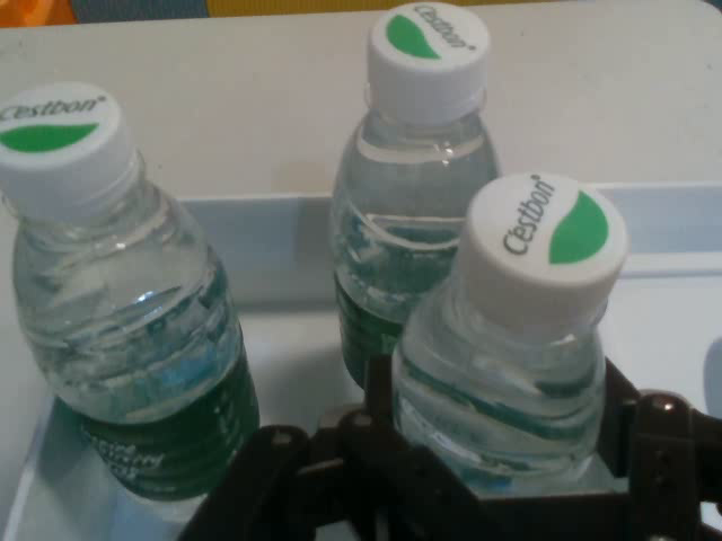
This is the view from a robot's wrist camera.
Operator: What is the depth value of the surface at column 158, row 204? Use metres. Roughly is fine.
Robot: 0.18
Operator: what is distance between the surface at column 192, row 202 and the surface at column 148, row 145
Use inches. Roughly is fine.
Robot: 6
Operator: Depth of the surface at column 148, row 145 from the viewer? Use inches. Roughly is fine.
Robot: 17
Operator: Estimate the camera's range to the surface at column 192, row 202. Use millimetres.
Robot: 302
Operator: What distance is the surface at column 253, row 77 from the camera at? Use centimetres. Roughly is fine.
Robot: 49
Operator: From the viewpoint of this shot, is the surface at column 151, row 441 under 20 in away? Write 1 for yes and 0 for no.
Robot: 1
